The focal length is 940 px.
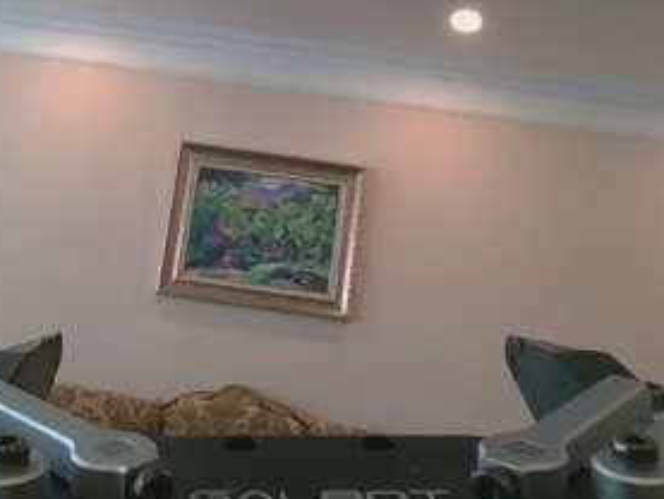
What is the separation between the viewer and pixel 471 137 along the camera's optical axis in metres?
4.12

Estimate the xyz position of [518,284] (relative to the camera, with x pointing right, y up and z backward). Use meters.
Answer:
(0.772, -0.133, -4.054)

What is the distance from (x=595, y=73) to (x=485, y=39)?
56.6 cm

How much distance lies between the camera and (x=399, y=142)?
13.374 ft

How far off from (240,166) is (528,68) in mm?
1310

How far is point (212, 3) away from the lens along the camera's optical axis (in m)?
3.75

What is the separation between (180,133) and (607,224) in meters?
1.86

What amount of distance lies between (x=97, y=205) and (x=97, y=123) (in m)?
0.36

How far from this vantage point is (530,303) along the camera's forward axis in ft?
13.28

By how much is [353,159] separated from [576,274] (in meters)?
1.05

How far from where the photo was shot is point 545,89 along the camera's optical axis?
416.4 centimetres

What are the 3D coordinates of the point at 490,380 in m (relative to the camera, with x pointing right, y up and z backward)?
(0.627, -0.513, -3.942)

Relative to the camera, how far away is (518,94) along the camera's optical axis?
4163mm

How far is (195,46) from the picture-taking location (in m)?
4.01

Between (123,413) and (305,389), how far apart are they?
806 mm

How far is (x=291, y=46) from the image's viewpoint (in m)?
4.06

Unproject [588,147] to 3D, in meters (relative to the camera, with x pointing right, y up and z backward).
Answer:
(1.107, 0.453, -4.173)

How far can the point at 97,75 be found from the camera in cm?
395.9
